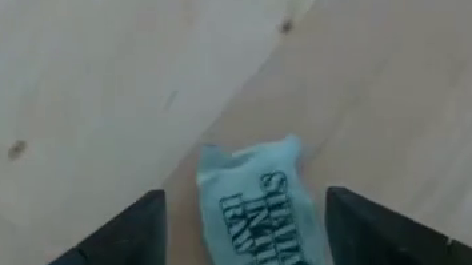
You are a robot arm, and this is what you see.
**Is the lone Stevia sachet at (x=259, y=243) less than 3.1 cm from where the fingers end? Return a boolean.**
True

